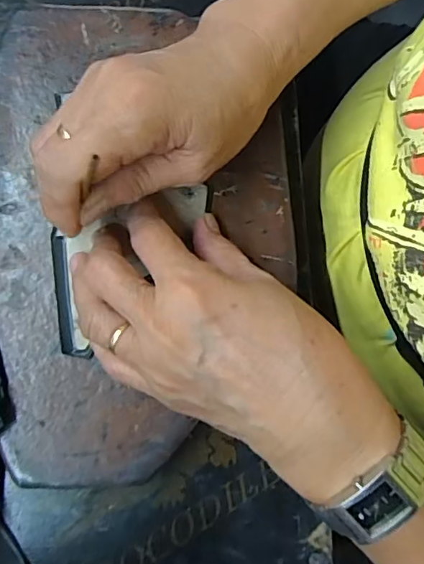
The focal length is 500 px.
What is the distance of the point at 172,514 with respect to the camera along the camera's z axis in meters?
0.27

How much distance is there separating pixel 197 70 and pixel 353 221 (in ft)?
0.48

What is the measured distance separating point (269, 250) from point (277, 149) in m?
0.06

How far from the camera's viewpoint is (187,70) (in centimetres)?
21.6

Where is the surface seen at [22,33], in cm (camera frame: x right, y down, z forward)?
(-11.4, -15.1, 29.6)

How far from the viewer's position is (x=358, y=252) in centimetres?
31.5

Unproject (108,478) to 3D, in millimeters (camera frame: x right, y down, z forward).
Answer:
(-51, 96, 256)

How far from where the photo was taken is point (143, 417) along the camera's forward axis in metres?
0.26

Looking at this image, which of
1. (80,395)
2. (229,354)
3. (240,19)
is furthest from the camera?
(80,395)

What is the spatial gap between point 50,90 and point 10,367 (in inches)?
6.30

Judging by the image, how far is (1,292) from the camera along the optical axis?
270mm

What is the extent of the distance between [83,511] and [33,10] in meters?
0.29

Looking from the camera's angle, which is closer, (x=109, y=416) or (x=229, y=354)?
(x=229, y=354)

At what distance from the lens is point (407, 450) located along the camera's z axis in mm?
207

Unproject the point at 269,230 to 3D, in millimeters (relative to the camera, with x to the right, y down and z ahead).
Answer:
(32, -30, 283)

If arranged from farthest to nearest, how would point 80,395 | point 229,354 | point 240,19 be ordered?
point 80,395, point 240,19, point 229,354

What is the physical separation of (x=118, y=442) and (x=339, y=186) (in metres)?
0.20

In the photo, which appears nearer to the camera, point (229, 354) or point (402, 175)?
point (229, 354)

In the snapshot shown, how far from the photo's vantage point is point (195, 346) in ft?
0.68

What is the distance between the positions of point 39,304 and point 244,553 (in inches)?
6.68

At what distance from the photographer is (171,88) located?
20.7cm

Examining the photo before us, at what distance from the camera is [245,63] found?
22.9 cm
